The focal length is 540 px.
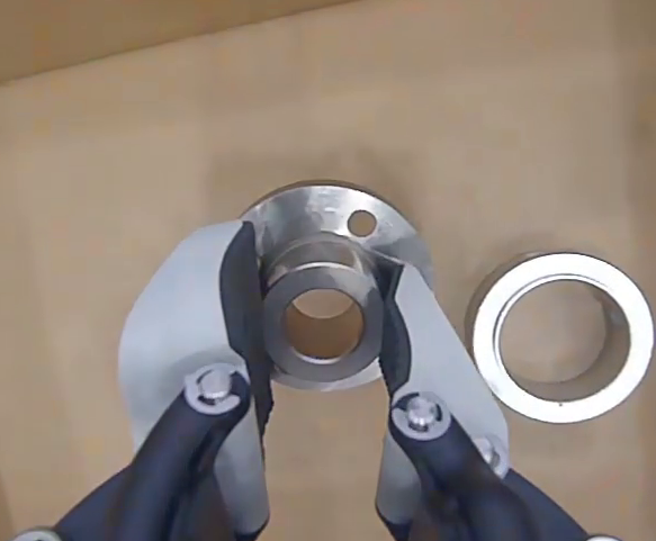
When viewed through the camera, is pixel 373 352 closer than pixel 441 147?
Yes

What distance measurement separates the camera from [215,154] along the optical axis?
0.568ft

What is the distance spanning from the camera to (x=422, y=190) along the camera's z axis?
164 mm

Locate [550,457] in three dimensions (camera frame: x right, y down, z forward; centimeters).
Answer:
(7.0, 5.9, 16.7)

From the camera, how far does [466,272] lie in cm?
16.5

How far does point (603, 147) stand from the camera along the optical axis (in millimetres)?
154

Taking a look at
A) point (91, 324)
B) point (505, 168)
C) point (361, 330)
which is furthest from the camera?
point (91, 324)

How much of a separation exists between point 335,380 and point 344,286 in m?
0.03

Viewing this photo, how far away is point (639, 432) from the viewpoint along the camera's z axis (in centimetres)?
16.2

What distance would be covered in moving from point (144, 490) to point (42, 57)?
0.15 meters

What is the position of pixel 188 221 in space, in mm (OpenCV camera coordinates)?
(-46, -16, 177)

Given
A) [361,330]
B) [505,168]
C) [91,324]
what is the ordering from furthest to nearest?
[91,324] → [505,168] → [361,330]

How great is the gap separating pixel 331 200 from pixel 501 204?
58mm

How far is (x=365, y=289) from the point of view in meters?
0.13

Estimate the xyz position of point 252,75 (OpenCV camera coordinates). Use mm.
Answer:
(-24, -61, 169)

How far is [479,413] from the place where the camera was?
0.10m

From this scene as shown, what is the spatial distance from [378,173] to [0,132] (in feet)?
0.43

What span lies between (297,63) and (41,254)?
0.11m

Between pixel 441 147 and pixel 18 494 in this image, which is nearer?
pixel 441 147

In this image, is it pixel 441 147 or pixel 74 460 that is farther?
pixel 74 460

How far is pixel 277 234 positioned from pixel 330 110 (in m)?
0.05

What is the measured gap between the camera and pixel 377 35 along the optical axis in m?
0.16

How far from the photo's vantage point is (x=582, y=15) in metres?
0.15
